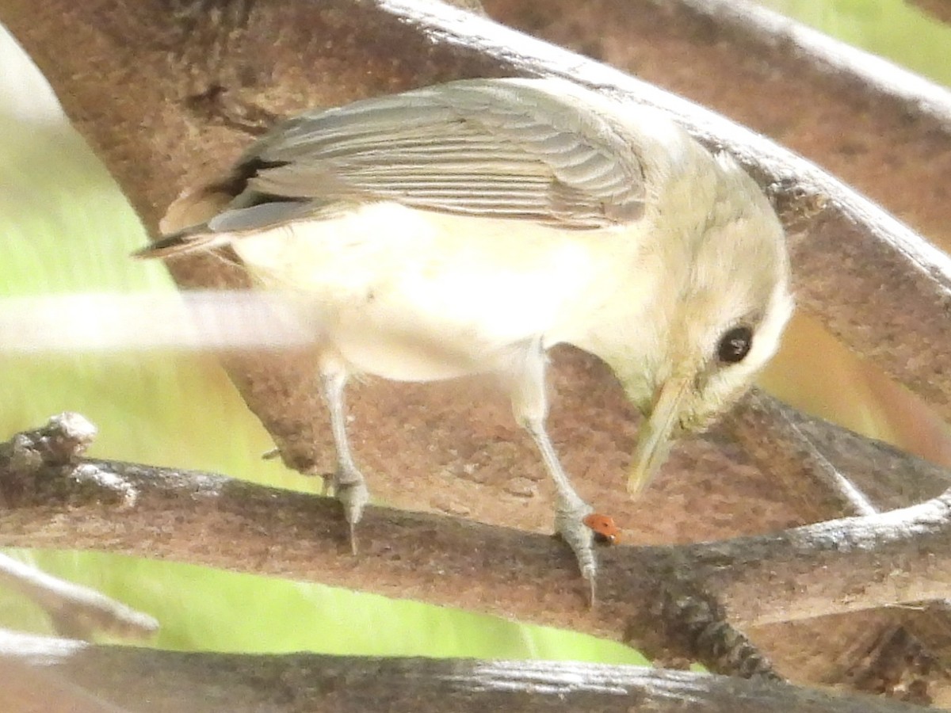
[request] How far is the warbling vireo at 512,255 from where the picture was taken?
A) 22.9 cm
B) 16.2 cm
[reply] A
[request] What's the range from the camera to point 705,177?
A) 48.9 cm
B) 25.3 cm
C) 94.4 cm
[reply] B
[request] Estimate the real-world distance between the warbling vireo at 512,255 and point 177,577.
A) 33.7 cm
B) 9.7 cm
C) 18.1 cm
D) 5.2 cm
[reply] B
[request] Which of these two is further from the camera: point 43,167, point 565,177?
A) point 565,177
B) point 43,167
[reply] B
